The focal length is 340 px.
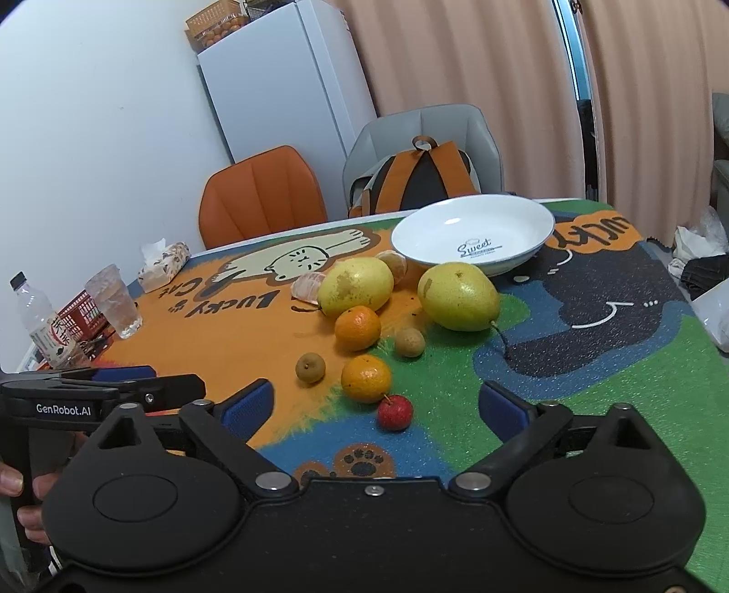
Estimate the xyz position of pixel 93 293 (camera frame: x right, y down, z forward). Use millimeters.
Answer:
(-499, -14, 452)

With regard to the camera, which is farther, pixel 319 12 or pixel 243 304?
pixel 319 12

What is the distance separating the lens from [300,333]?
377 millimetres

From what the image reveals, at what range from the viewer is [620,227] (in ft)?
1.240

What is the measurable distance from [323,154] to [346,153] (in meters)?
0.085

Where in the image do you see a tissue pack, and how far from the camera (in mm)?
(164, 265), 666 mm

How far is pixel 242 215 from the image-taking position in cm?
117.9

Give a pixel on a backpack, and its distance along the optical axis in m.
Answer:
(422, 176), 0.812 m

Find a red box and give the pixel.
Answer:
(80, 315)

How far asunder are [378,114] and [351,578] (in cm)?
167.4

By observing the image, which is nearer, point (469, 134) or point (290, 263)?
point (290, 263)

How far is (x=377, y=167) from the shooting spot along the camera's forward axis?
917 millimetres

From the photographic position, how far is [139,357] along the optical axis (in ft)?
1.438

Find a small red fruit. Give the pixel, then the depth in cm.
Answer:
(395, 412), 23.3 cm

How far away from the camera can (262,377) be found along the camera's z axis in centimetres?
33.2

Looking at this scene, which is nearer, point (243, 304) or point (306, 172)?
point (243, 304)

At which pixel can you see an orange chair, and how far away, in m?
[262, 196], 1.184 m

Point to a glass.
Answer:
(114, 301)

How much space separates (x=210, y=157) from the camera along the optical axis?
3.802ft

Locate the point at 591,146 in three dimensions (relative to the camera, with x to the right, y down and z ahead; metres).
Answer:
(1.050, -0.755, 1.284)

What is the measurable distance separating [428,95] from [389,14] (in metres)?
0.452

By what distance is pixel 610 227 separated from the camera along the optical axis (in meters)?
0.386

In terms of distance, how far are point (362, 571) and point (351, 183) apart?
0.999 metres
